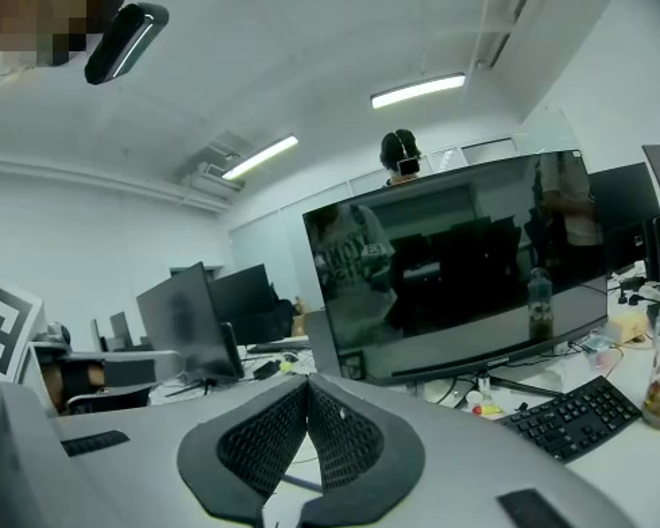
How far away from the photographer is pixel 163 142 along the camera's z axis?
2.12 metres

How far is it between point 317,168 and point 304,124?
2.657 ft

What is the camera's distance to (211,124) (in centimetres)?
228.7

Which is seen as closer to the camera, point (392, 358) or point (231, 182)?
point (392, 358)

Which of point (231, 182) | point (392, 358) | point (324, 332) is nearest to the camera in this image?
point (392, 358)

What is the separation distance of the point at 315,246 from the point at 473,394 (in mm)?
438

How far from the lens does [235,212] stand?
11.951 feet

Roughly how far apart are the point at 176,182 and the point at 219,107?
5.762 ft

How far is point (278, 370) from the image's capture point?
2.238 feet

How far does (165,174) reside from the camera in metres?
2.71

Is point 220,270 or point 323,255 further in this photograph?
point 220,270

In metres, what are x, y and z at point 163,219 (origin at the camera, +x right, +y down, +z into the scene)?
(-2.637, -0.763, 2.636)

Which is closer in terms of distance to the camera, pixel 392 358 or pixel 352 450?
pixel 352 450

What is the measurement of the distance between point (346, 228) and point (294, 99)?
10.206 ft

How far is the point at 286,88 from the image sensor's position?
7.262ft

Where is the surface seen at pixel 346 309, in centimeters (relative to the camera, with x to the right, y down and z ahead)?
(3.1, 8.5, 37.4)

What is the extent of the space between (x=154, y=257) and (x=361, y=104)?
12.991ft

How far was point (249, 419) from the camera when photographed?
0.188 feet

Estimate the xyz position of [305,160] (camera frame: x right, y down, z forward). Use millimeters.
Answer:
(-374, -1731, 3190)

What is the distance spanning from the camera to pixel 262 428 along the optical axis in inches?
2.47

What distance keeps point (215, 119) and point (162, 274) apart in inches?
93.13

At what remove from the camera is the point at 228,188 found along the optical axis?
11.060 ft

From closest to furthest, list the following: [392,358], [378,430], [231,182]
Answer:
[378,430] → [392,358] → [231,182]
